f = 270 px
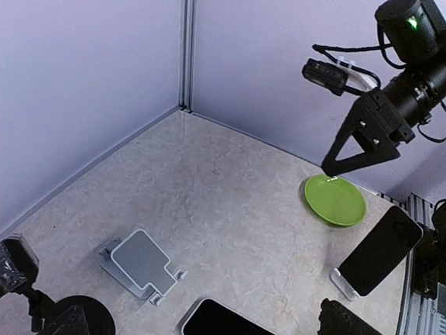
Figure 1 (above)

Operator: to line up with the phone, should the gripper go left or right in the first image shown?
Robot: Right.
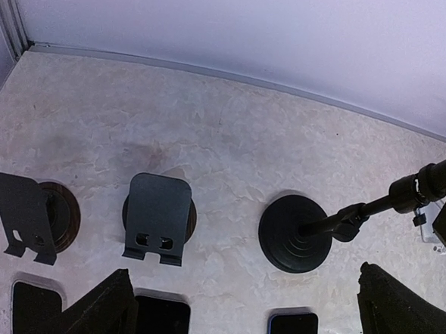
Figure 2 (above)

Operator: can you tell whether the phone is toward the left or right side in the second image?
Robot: Right.
